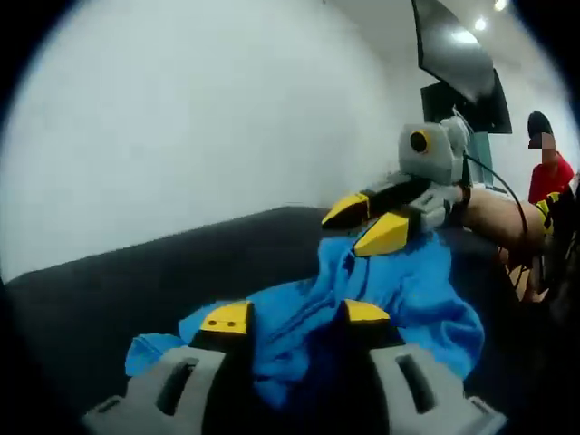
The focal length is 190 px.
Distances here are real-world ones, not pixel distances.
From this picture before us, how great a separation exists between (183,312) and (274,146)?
1.998 feet

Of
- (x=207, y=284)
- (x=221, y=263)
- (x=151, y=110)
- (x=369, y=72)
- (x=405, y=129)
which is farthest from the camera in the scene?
(x=369, y=72)

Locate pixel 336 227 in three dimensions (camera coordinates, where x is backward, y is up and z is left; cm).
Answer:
(-18.4, -1.0, -4.2)

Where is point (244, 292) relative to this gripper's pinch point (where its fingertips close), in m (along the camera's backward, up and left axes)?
(-0.089, -0.040, 0.057)

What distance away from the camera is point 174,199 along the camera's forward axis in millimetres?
436

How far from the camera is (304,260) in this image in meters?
0.289

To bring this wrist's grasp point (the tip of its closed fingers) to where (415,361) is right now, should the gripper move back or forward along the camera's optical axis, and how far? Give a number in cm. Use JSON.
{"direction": "back", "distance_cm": 7.7}

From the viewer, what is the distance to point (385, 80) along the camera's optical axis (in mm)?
1478

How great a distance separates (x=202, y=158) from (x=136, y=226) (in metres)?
0.260

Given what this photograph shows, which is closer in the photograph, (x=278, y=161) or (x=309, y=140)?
(x=278, y=161)

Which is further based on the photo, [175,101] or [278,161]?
[278,161]

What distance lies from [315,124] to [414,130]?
2.350 feet

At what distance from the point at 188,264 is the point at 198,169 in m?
0.302

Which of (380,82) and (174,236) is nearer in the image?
(174,236)

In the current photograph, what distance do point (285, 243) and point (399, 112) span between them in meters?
2.418

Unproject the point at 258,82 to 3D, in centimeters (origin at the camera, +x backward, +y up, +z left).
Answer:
(-55.2, 47.9, 12.4)

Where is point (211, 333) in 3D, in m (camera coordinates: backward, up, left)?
(-0.071, -0.053, 0.038)

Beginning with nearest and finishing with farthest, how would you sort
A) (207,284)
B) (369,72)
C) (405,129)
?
1. (405,129)
2. (207,284)
3. (369,72)

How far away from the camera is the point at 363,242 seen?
138 mm

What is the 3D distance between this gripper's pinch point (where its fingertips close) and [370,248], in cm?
6.9

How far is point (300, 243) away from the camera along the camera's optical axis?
14.03 inches

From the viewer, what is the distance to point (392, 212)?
14.9 centimetres

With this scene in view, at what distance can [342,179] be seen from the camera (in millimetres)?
1024

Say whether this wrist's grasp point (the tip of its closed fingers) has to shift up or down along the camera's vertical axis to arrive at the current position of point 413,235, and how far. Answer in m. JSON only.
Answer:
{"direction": "up", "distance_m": 0.035}

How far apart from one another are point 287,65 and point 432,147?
757mm

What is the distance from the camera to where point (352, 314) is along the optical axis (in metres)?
0.088

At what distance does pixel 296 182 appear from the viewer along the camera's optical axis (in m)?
0.770
